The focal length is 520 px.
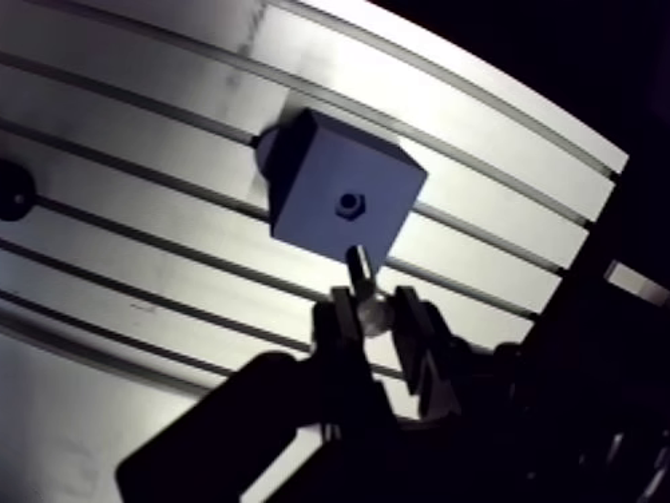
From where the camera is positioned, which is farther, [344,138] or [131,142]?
[131,142]

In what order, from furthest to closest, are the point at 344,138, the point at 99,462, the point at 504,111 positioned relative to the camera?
the point at 99,462 → the point at 504,111 → the point at 344,138

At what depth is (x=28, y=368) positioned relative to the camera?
396 millimetres

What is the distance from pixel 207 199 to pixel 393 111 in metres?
0.15

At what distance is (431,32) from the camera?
0.34 metres

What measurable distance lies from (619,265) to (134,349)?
1.65 m

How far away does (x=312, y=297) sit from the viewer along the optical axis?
1.381ft

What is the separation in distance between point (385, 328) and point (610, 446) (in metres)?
0.09

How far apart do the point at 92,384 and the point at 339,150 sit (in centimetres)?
30.4

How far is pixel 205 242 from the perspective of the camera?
38.3cm

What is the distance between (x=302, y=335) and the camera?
16.96 inches

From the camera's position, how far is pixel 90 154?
346 millimetres

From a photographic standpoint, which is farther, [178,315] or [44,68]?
[178,315]

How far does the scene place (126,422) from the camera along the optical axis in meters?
0.44

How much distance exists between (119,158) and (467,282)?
297 millimetres

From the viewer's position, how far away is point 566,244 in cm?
42.8

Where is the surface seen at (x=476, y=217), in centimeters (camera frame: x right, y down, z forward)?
(11.5, -2.7, 40.5)

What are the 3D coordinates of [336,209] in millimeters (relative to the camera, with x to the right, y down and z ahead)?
(1, -26, 315)

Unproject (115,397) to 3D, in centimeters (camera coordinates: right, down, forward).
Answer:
(-19.6, 13.4, 42.1)

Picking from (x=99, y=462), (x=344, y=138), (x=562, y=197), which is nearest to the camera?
(x=344, y=138)

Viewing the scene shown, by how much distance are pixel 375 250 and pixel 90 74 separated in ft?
0.76

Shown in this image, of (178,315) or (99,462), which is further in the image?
(99,462)

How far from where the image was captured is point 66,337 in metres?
0.41
